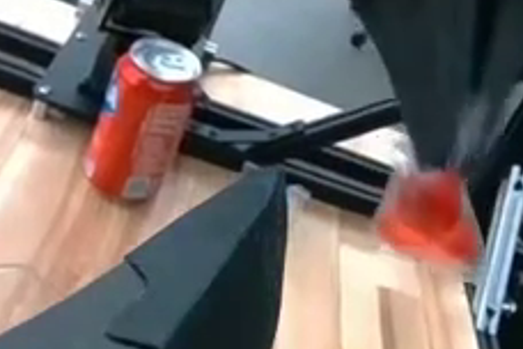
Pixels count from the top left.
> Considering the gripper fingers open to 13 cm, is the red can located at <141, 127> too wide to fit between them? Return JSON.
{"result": false}
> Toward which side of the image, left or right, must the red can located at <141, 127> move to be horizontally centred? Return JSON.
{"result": "right"}
